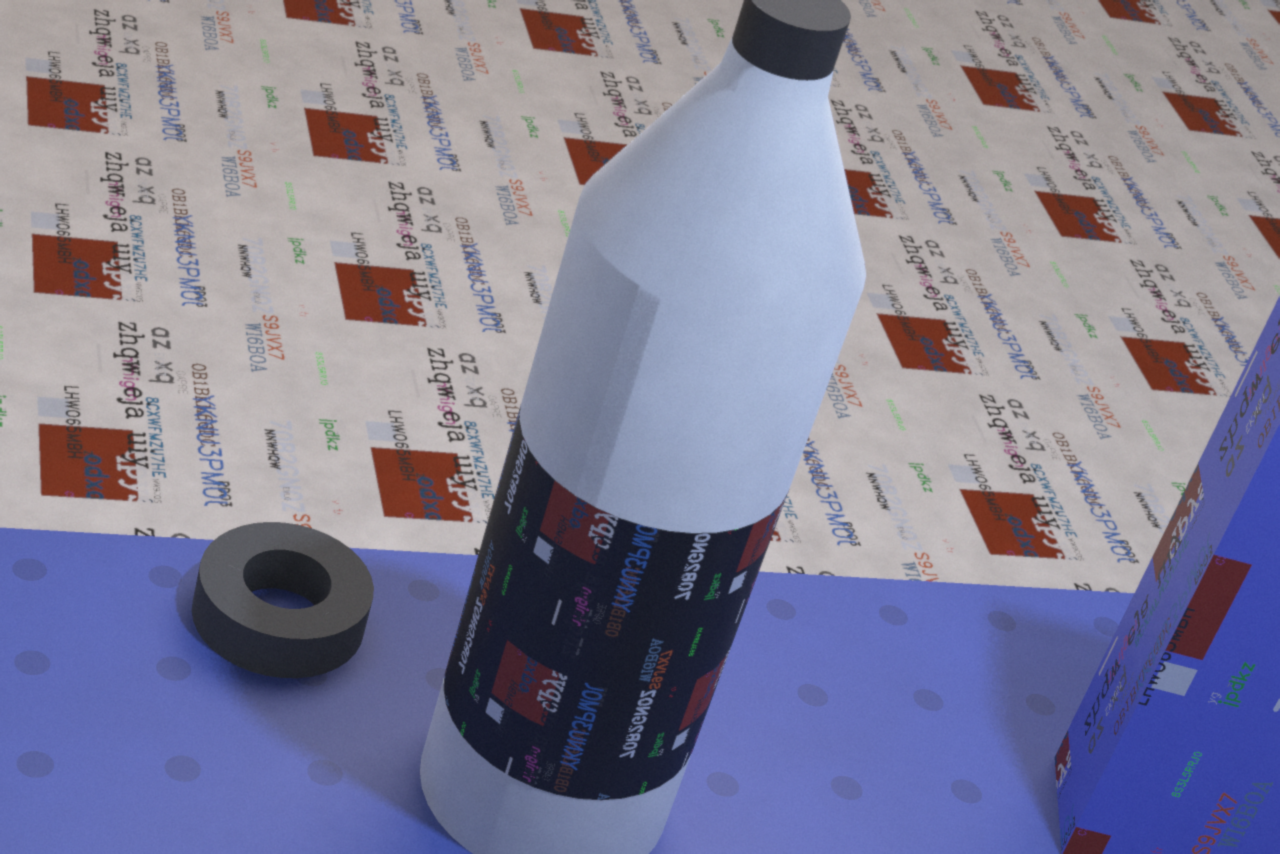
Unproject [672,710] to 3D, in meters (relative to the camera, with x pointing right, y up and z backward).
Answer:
(0.010, -0.091, -0.800)

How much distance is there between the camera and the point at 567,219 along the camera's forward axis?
2.92 m

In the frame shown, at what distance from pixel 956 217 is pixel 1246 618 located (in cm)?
235.6

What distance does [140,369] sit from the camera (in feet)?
8.16

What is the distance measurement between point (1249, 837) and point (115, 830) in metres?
0.40

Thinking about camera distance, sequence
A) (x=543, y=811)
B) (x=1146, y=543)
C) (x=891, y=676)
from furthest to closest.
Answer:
(x=1146, y=543), (x=891, y=676), (x=543, y=811)

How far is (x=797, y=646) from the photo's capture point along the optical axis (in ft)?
3.17

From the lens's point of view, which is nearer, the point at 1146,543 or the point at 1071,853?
the point at 1071,853

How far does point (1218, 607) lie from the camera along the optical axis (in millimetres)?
838

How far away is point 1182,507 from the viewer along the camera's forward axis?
873 millimetres

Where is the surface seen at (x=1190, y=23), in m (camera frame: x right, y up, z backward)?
(0.848, 0.621, -3.846)

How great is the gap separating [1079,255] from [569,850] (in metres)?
2.44

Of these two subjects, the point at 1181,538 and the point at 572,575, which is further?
the point at 1181,538

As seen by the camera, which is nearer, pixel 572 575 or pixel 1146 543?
pixel 572 575

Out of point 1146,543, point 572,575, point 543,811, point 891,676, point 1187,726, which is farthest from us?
point 1146,543

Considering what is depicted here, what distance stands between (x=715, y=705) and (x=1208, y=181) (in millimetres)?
2648

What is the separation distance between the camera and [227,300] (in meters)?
2.62

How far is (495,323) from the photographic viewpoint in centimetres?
271.2

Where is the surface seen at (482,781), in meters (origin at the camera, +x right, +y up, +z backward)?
(-0.052, -0.116, -0.821)

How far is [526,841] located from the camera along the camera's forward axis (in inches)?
32.49

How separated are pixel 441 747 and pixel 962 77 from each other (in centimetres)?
277.0

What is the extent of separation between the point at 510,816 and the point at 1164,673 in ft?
0.75

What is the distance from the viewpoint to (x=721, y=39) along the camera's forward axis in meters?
3.40
